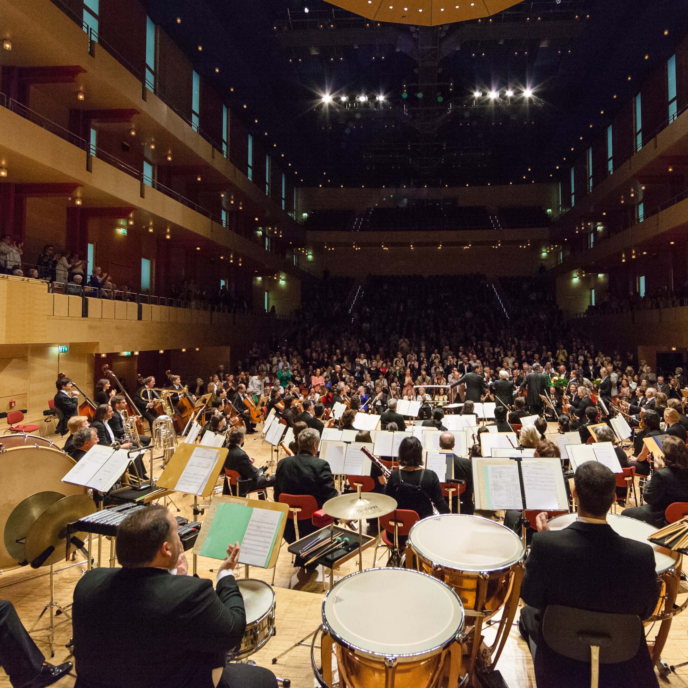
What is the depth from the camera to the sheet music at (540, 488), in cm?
342.8
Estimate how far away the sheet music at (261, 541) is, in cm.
288.5
